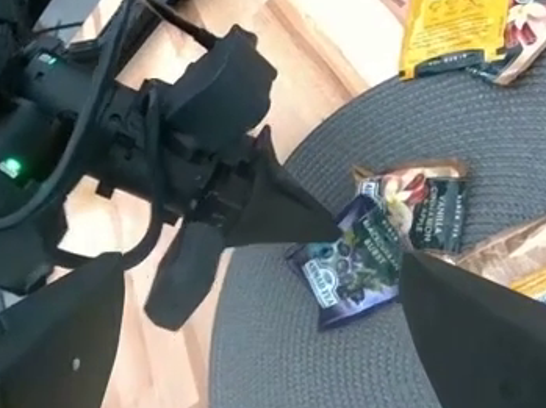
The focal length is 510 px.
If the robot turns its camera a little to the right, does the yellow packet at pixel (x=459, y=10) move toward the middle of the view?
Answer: Yes.
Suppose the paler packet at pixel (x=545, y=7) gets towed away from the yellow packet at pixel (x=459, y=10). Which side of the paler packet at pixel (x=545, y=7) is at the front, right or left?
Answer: Right.
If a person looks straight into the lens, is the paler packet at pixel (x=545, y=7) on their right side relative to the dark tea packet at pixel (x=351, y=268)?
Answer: No.
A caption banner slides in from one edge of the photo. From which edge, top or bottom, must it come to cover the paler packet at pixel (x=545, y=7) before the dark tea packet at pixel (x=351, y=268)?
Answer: Top.
